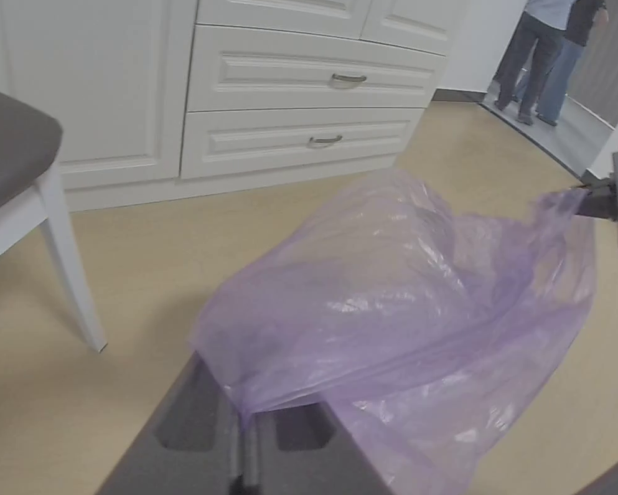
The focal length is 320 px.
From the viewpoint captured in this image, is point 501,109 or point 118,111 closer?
point 118,111

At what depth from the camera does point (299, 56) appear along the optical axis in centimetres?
61.0

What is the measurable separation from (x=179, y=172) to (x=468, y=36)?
197.8 centimetres

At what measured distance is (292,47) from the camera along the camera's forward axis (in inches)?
22.96

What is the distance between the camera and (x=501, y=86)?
2252 millimetres

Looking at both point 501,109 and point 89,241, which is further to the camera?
point 501,109

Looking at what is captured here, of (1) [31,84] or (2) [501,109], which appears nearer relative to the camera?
(1) [31,84]

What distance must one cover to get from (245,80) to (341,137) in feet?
1.229

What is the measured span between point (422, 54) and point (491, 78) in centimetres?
188.4

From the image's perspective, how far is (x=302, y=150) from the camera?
0.853m

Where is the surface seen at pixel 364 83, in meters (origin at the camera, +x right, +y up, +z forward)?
(0.158, 0.414, 0.770)

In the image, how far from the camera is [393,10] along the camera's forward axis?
0.636 m

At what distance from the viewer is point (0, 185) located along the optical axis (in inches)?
6.22

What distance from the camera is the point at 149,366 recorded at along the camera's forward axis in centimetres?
51.7

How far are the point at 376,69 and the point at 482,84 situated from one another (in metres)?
1.939

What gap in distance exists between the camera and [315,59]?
636 mm

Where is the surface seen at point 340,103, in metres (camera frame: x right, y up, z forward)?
(0.092, 0.364, 0.784)

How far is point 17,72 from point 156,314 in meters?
0.507

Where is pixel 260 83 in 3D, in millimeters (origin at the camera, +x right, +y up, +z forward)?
(-95, 341, 614)

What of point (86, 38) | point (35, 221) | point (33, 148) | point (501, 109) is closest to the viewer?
point (33, 148)

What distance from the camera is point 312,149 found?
2.849 ft

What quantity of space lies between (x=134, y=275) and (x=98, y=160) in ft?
0.831

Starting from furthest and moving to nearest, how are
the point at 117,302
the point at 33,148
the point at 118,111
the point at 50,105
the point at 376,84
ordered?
the point at 376,84, the point at 117,302, the point at 118,111, the point at 50,105, the point at 33,148
